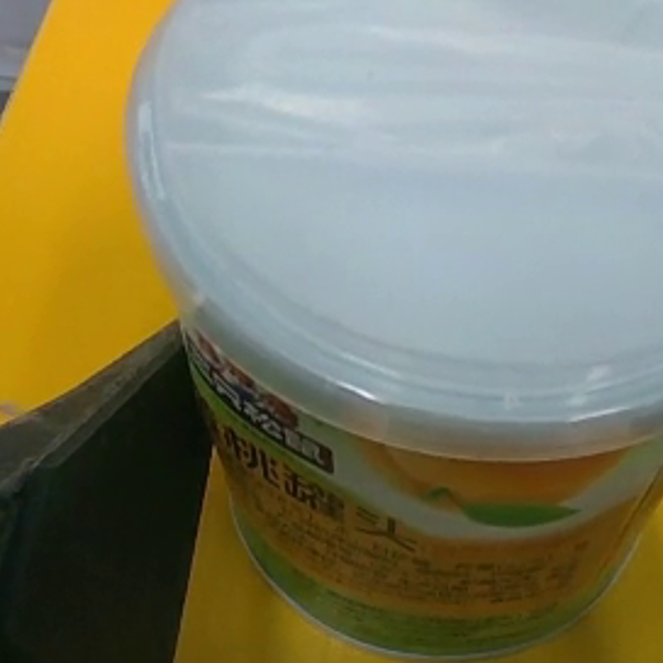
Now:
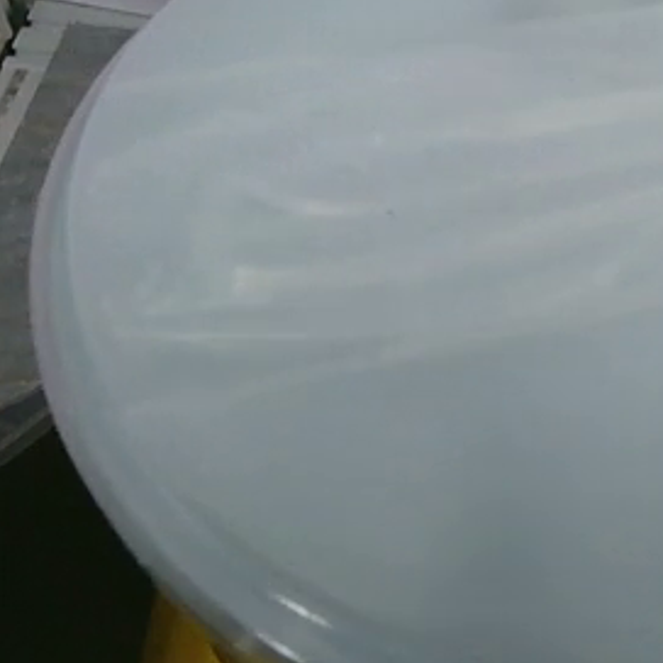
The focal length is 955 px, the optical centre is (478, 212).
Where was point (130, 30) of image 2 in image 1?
out of view
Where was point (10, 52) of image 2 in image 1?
out of view
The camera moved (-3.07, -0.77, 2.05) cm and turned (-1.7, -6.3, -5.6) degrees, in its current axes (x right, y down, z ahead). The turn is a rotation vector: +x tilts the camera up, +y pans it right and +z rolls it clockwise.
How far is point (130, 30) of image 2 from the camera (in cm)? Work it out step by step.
Match in image 1: out of view, so can't triangulate
Depth ≈ 67.5 cm
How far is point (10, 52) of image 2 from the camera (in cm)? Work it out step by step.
Match in image 1: out of view, so can't triangulate
Depth ≈ 67.3 cm
